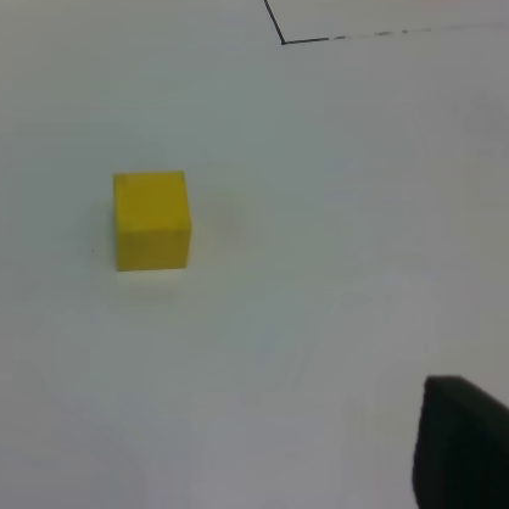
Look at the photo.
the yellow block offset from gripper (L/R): 1.3 centimeters to the left
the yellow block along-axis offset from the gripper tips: 24.9 centimeters
